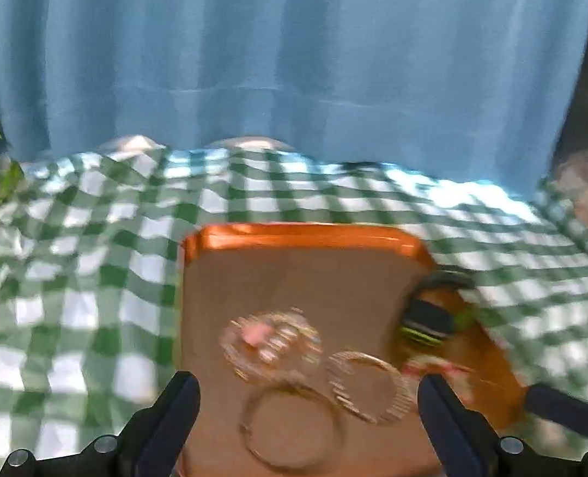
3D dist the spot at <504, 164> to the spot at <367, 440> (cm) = 54.1
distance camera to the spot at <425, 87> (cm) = 42.9
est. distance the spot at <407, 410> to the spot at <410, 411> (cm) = 0.2
